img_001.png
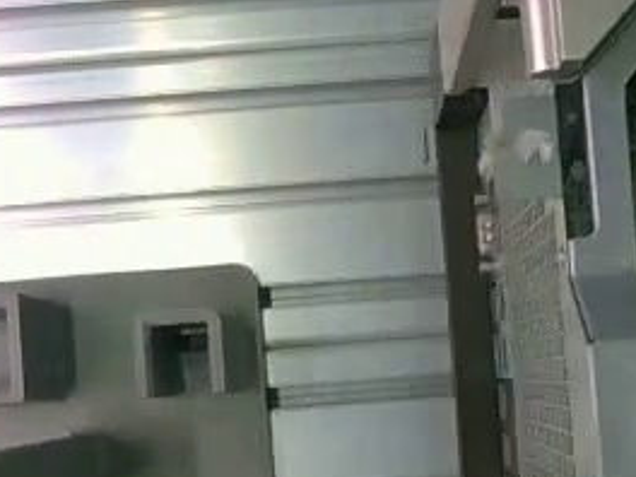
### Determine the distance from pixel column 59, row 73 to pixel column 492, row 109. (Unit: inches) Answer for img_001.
7.0 inches

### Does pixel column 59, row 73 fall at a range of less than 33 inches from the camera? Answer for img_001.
yep

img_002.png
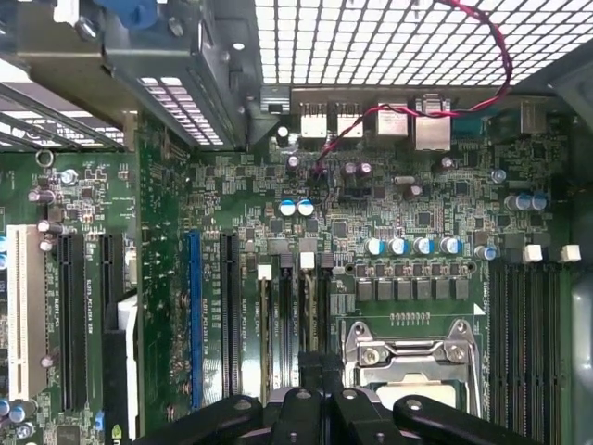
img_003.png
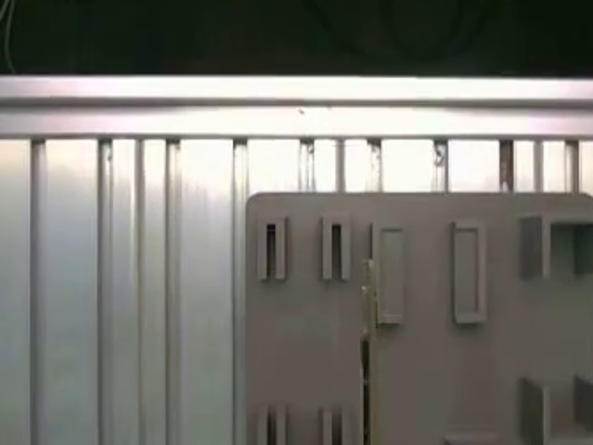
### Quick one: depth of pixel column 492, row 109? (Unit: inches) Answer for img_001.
12.7 inches

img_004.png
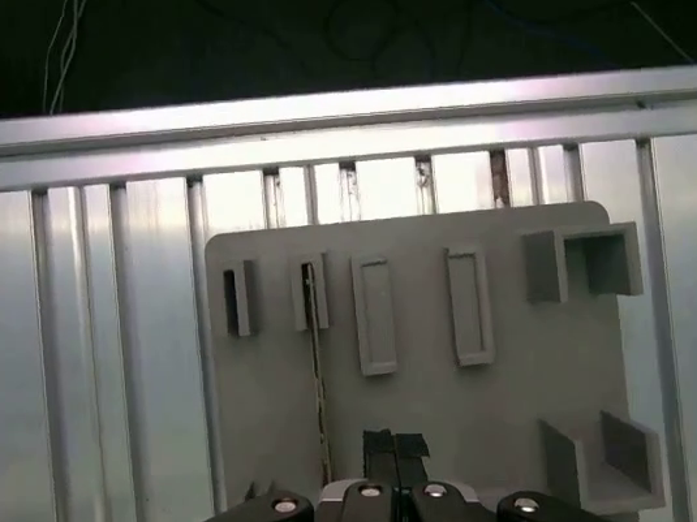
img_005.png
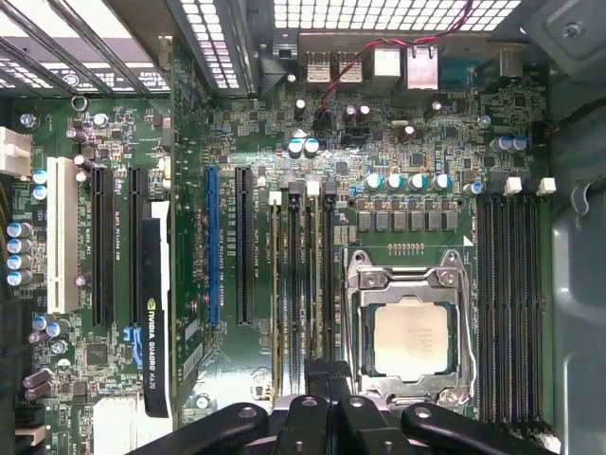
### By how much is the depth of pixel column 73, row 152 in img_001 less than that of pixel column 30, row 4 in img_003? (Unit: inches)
35.0 inches

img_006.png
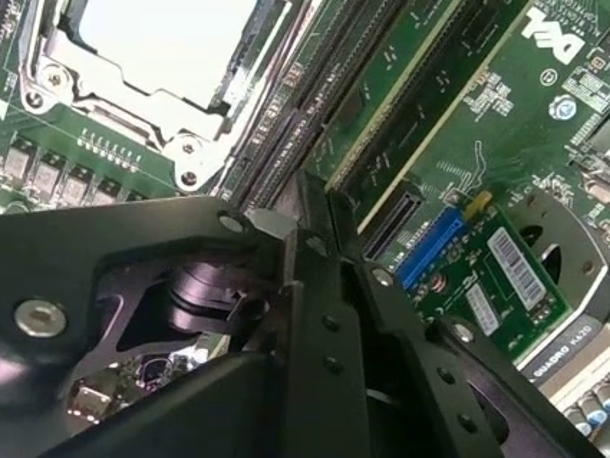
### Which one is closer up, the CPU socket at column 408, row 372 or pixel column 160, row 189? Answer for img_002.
pixel column 160, row 189

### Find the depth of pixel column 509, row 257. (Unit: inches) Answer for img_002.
7.1 inches

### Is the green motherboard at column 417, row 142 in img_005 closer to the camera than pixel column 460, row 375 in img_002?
nope

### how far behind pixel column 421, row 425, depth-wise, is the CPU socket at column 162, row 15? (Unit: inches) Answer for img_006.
3.0 inches

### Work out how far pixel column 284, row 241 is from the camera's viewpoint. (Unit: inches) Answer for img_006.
5.1 inches

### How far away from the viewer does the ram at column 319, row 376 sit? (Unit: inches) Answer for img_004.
10.1 inches

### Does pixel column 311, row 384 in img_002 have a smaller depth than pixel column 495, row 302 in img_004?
yep

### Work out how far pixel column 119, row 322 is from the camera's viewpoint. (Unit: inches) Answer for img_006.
3.8 inches

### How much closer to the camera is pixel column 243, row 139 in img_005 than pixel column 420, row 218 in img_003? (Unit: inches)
7.3 inches

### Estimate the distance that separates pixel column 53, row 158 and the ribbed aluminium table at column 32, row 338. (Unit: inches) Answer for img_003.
4.2 inches

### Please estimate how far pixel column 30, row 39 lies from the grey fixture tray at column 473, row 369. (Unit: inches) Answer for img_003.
44.2 inches

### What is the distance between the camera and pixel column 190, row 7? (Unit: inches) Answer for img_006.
6.4 inches

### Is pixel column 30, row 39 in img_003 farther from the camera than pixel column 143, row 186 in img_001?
yep

